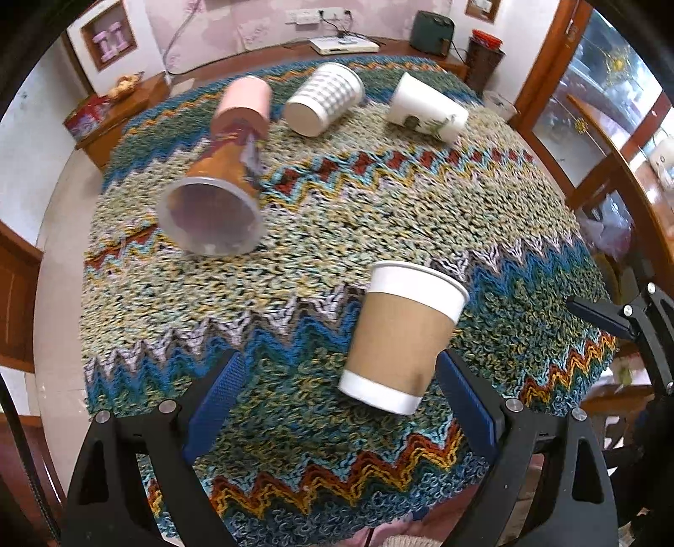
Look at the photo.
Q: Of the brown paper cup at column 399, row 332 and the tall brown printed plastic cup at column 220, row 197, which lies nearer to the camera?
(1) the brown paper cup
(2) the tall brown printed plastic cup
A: 1
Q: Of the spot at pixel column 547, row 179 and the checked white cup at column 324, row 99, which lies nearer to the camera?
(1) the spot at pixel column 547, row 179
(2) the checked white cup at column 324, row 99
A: 2
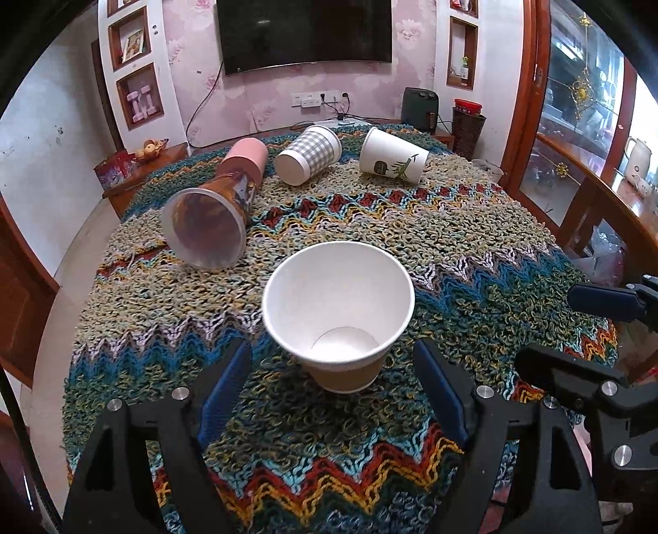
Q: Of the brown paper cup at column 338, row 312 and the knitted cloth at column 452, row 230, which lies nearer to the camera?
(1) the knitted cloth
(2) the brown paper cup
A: 2
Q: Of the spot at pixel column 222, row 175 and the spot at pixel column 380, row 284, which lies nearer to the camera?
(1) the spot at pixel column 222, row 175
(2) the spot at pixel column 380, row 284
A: 2
